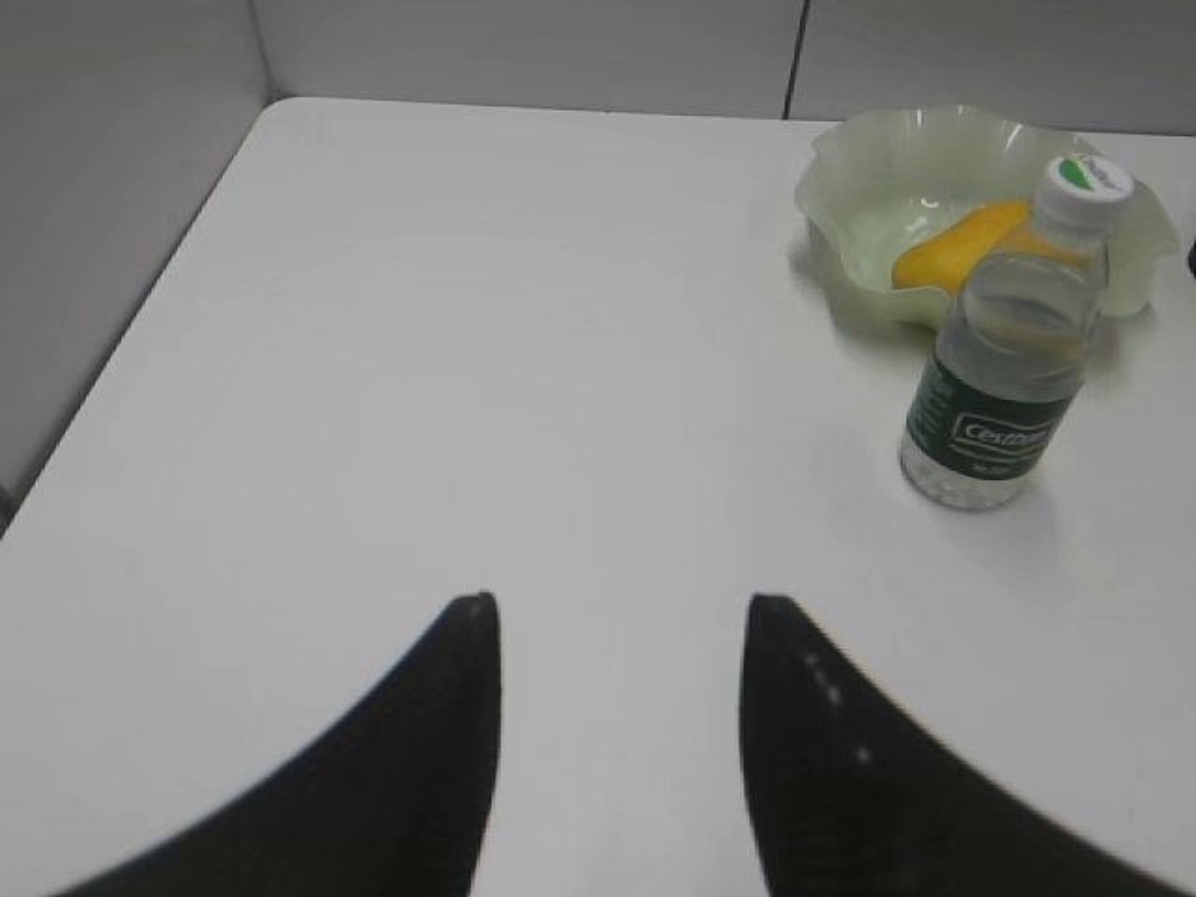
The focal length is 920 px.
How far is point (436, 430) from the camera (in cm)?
47.3
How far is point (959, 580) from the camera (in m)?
0.419
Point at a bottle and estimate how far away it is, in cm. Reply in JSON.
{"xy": [1002, 378], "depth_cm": 38.6}
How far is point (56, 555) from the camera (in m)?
0.415
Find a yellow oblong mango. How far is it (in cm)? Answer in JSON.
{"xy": [944, 260], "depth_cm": 51.3}
